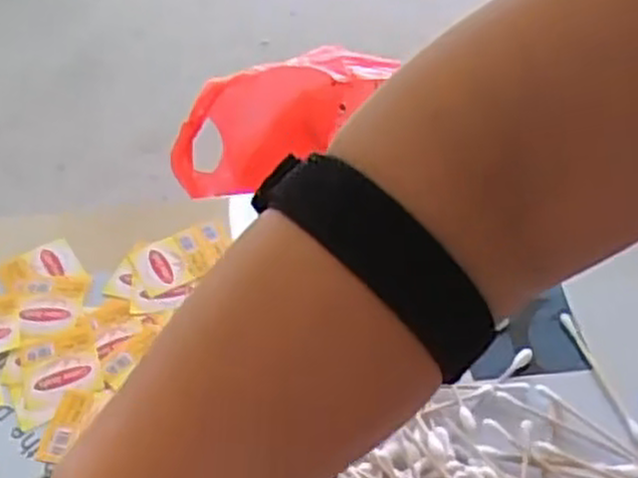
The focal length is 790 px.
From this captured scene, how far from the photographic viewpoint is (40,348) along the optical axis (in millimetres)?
409

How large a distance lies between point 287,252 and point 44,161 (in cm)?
114.4

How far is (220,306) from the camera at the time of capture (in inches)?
8.14

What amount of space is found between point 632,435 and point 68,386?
26.8cm

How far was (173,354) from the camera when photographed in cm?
20.6

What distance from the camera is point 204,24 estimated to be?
161.1cm

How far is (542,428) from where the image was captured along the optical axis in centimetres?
36.8

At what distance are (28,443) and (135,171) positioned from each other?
89.2cm

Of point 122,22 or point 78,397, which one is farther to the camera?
point 122,22

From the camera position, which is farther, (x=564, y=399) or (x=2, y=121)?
(x=2, y=121)

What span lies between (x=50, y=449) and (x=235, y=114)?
0.642m

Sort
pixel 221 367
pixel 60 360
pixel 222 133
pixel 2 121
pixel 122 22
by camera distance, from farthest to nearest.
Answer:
1. pixel 122 22
2. pixel 2 121
3. pixel 222 133
4. pixel 60 360
5. pixel 221 367

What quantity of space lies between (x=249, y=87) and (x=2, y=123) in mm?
578

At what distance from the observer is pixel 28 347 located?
41.1 centimetres

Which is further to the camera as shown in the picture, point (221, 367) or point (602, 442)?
point (602, 442)

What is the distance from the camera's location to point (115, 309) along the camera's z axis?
42.7 cm

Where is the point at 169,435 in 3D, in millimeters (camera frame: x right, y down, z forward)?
(-38, 50, 201)

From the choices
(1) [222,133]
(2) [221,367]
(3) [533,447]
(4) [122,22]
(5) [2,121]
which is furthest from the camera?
(4) [122,22]

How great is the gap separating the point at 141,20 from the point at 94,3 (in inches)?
4.70

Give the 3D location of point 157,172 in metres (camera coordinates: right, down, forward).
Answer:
(-0.252, -0.104, 1.219)

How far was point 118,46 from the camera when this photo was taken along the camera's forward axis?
1.544 meters

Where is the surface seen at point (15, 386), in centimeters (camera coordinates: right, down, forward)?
(-15.4, 7.5, 39.5)

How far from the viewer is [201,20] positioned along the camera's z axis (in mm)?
1615
